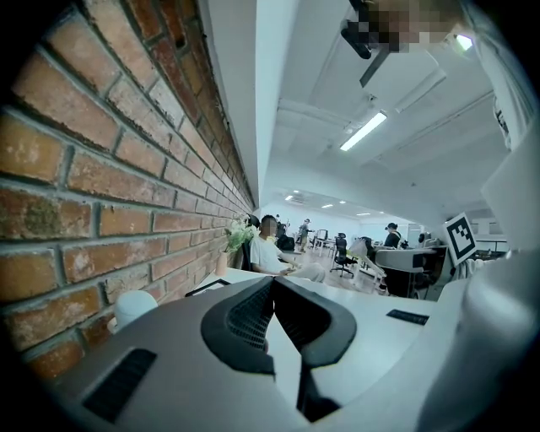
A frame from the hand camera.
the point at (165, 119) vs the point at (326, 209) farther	the point at (326, 209)
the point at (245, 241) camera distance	1.2 meters
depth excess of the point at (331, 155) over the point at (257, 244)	1.7 meters
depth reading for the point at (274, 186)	3.3 meters
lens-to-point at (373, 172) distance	3.2 meters
